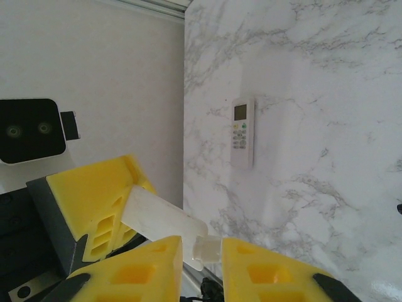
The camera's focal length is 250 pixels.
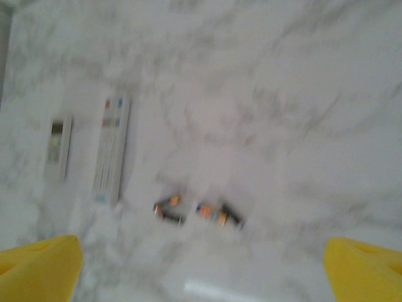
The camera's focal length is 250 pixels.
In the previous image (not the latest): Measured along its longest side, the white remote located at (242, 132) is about thirteen centimetres.
